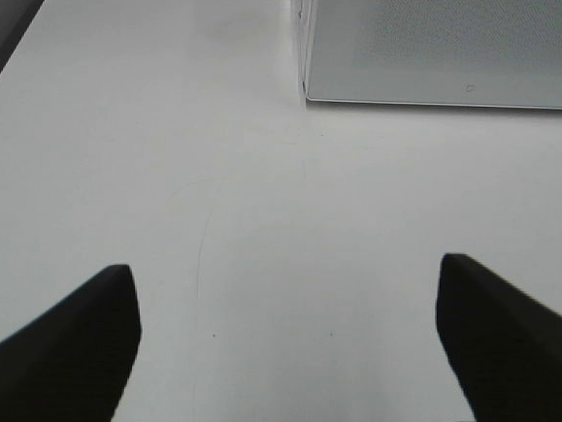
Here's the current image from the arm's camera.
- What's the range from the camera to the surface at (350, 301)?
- I'd estimate 15.7 in.
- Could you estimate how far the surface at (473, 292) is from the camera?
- The surface at (473, 292) sits about 4.0 in away.
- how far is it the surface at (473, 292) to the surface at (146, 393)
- roughly 11.9 in
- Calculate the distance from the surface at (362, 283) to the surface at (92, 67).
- roughly 16.2 in
